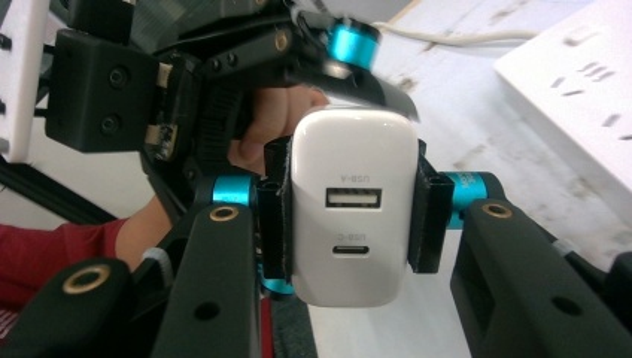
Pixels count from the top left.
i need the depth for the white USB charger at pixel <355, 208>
8.7cm
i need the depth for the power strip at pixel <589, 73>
16.8cm
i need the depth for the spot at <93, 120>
13.6cm
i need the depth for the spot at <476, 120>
24.1cm
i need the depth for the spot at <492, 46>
28.5cm
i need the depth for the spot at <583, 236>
14.9cm
